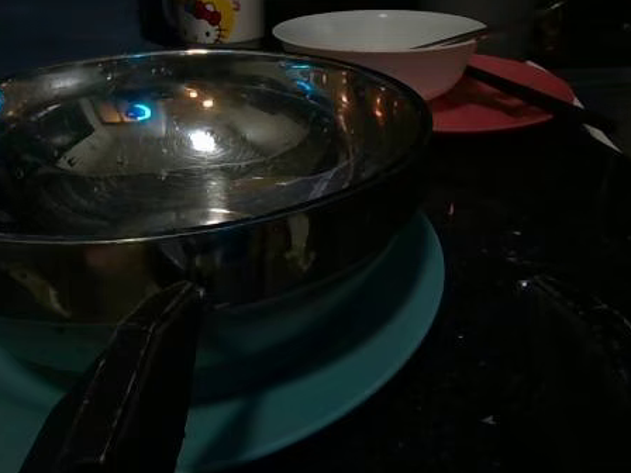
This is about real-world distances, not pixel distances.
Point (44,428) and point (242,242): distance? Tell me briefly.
Between point (44,428) and point (242,242), the distance is 0.057 m.

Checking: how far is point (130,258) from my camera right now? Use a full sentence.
The estimated depth of point (130,258) from the camera is 0.115 m.

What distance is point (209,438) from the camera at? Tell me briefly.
The range from the camera to point (209,438) is 0.148 m.

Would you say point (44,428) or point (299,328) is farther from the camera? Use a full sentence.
Between point (44,428) and point (299,328), the more distant from the lens is point (299,328).

